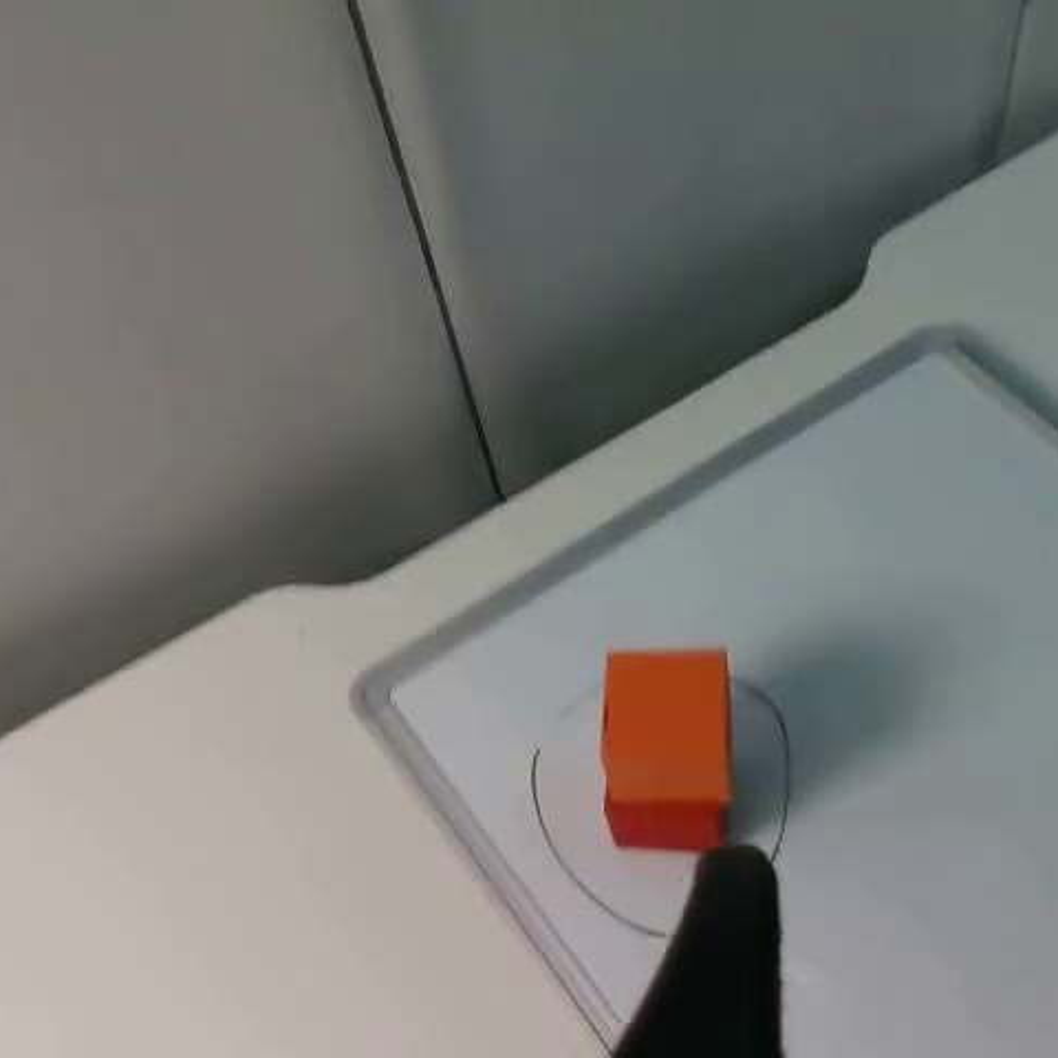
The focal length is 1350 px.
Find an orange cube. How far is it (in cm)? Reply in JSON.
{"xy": [666, 739], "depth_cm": 53.3}
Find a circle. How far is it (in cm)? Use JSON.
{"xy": [642, 887], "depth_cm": 60.7}
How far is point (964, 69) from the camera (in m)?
0.817
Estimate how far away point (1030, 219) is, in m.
0.838
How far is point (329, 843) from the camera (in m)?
0.634
